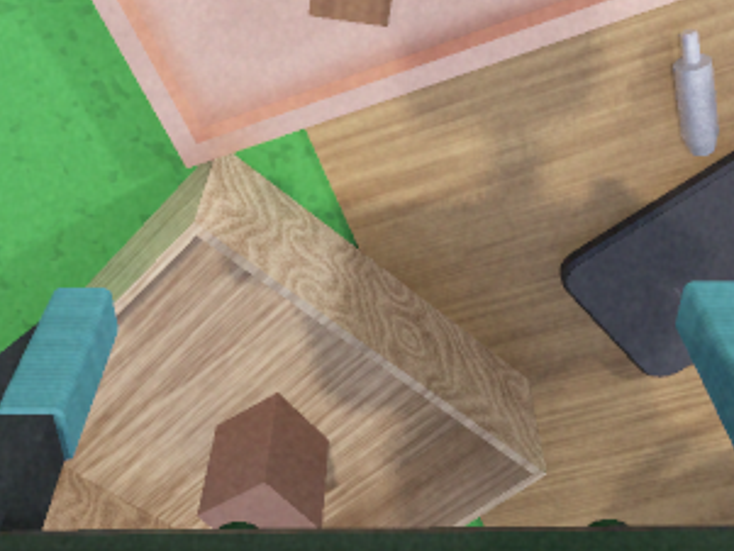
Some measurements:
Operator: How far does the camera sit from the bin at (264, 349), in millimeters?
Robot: ~375mm.
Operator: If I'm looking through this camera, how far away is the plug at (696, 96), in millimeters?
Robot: ~295mm.
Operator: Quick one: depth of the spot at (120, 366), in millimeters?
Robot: ~383mm.
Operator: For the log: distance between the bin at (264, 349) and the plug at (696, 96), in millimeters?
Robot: ~192mm.
